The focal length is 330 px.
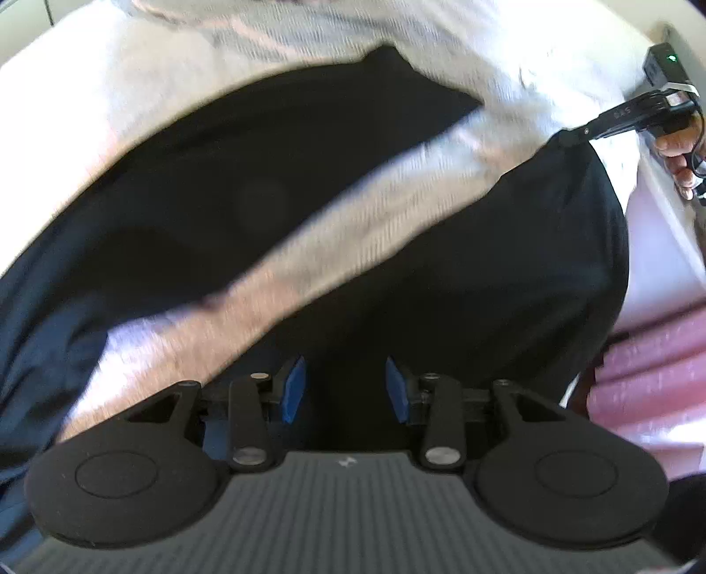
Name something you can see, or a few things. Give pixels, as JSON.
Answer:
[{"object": "pink frilled cloth", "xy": [653, 362]}]

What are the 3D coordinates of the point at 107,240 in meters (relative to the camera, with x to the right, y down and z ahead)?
(-0.200, -0.044, 0.213)

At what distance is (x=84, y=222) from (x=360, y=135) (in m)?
0.262

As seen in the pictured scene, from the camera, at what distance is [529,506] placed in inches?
1.71

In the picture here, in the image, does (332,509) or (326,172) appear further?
(326,172)

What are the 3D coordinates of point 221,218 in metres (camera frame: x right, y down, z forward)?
(-0.101, -0.059, 0.236)

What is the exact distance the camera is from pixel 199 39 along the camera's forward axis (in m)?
0.374

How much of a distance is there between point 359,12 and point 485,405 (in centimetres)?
64.1

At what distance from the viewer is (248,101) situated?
26.7 centimetres

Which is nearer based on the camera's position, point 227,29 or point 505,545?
point 505,545

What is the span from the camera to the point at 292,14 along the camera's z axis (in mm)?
432

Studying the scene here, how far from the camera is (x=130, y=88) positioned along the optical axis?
31.7cm

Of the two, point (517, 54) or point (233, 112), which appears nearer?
point (233, 112)

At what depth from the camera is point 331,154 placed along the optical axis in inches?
10.48

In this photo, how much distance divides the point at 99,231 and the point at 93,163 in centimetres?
13.9

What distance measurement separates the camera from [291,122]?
26.7cm

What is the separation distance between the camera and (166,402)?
0.281 ft

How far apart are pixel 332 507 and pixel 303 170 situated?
0.254m
